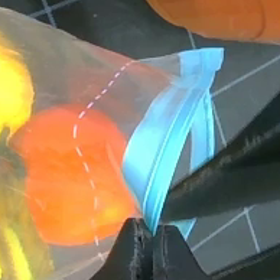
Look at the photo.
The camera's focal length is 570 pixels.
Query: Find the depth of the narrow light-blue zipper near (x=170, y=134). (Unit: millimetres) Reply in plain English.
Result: Maybe 145 mm.
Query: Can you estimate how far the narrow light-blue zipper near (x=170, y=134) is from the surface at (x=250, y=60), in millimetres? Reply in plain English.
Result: Close to 351 mm.
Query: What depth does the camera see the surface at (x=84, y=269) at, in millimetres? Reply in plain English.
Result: About 268 mm from the camera.
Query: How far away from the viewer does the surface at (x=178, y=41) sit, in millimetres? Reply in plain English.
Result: Roughly 437 mm from the viewpoint.
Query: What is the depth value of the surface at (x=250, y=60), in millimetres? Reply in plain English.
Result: Estimated at 478 mm.
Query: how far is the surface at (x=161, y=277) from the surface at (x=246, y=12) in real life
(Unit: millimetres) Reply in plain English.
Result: ~252 mm
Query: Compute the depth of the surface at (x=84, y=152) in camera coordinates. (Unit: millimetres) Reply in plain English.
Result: Looks like 260 mm.
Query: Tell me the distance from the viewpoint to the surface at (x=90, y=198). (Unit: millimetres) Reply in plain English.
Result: Depth: 257 mm.
